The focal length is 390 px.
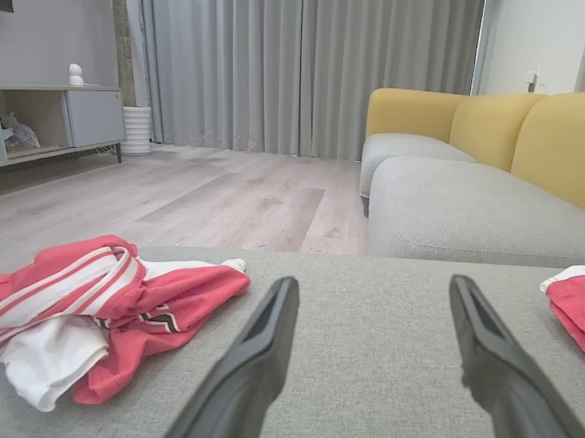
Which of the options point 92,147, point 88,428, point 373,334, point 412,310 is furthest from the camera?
point 92,147

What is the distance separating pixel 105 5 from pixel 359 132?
219.7 centimetres

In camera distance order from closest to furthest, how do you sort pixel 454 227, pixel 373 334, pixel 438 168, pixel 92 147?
pixel 373 334
pixel 454 227
pixel 438 168
pixel 92 147

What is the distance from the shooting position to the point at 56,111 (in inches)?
98.04

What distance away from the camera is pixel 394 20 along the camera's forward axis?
11.252ft

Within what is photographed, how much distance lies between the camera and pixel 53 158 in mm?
3044

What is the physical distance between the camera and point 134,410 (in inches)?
10.01

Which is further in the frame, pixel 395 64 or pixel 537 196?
pixel 395 64

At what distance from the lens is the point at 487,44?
304.3cm

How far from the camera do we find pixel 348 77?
3.62m

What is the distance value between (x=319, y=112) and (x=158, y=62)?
4.879ft

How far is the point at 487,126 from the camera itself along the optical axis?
6.288 ft

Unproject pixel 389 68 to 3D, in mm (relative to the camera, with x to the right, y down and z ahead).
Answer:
(885, -1372, 3537)

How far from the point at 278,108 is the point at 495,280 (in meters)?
3.56

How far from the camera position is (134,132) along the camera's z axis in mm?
3258

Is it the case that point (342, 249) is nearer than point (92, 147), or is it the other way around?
point (342, 249)

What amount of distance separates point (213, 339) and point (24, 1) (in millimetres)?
3029

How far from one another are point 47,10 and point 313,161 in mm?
2010

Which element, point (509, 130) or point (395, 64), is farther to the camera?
point (395, 64)

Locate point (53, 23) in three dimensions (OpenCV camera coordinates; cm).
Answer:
(-148.9, -122.8, 283.1)

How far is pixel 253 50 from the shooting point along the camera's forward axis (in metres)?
3.70

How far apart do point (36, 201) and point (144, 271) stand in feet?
6.58

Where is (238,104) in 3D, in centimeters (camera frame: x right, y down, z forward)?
(-46.7, -105.4, 384.0)
